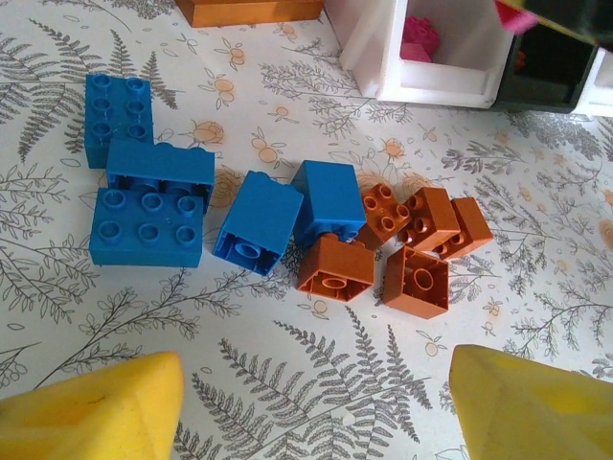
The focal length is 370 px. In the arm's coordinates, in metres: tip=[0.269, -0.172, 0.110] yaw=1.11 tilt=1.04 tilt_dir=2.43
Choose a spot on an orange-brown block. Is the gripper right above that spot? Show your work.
Orange-brown block: at (337, 268)
Going straight down, the gripper lands at: (238, 405)
Gap right in the picture: about 0.036 m
Gap up in the picture: about 0.059 m
Picture right, in the arm's axes = (cos(yaw), sin(yaw)) = (cos(1.11), sin(1.11)) = (0.445, 0.896)
Picture up, in the arm's axes = (-sin(yaw), cos(yaw)) = (-0.896, 0.445)
Move = gap right * picture right + gap up * picture up = 0.036 * (0.445, 0.896) + 0.059 * (-0.896, 0.445) = (-0.037, 0.059) m
New position = tip + move = (0.269, -0.172) + (-0.037, 0.059) = (0.232, -0.113) m
Length of the move = sqrt((-0.037)^2 + 0.059^2) = 0.070 m
Lined up (within 0.02 m)? 0.070 >= 0.02, so no
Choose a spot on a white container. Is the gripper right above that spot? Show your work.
White container: at (463, 77)
Going straight down, the gripper lands at: (238, 405)
Gap right in the picture: about 0.147 m
Gap up in the picture: about 0.235 m
Picture right, in the arm's axes = (cos(yaw), sin(yaw)) = (cos(1.11), sin(1.11)) = (0.445, 0.896)
Picture up, in the arm's axes = (-sin(yaw), cos(yaw)) = (-0.896, 0.445)
Move = gap right * picture right + gap up * picture up = 0.147 * (0.445, 0.896) + 0.235 * (-0.896, 0.445) = (-0.145, 0.236) m
New position = tip + move = (0.269, -0.172) + (-0.145, 0.236) = (0.124, 0.064) m
Length of the move = sqrt((-0.145)^2 + 0.236^2) = 0.277 m
Lined up (within 0.02 m)? 0.277 >= 0.02, so no
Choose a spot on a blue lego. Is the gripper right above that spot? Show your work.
Blue lego: at (259, 224)
Going straight down, the gripper lands at: (238, 405)
Gap right in the picture: about -0.004 m
Gap up in the picture: about 0.076 m
Picture right, in the arm's axes = (cos(yaw), sin(yaw)) = (cos(1.11), sin(1.11)) = (0.445, 0.896)
Picture up, in the arm's axes = (-sin(yaw), cos(yaw)) = (-0.896, 0.445)
Move = gap right * picture right + gap up * picture up = -0.004 * (0.445, 0.896) + 0.076 * (-0.896, 0.445) = (-0.070, 0.030) m
New position = tip + move = (0.269, -0.172) + (-0.070, 0.030) = (0.199, -0.142) m
Length of the move = sqrt((-0.070)^2 + 0.030^2) = 0.076 m
Lined up (within 0.02 m)? 0.076 >= 0.02, so no
